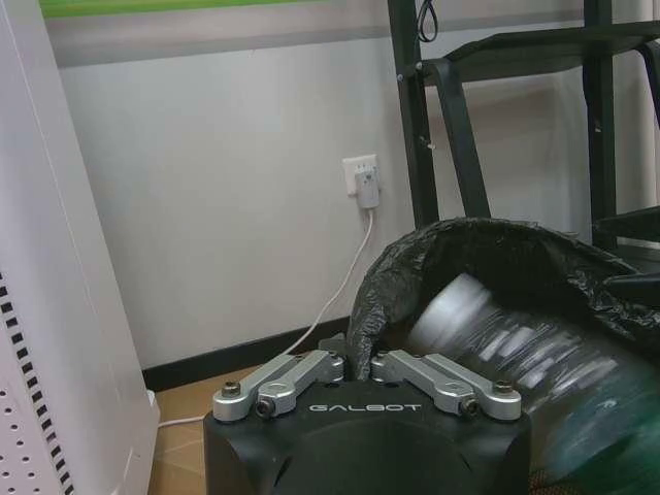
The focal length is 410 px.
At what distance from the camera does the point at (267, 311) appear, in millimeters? It's roughly 934 mm from the lens.
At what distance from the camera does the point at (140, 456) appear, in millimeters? It's roughly 528 mm from the lens.
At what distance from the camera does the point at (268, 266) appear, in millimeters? It's roughly 920 mm from the lens.
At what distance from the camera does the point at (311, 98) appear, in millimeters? It's roughly 890 mm from the lens.
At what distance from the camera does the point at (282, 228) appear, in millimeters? It's roughly 915 mm from the lens.
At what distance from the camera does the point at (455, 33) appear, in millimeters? It's roughly 961 mm from the lens.
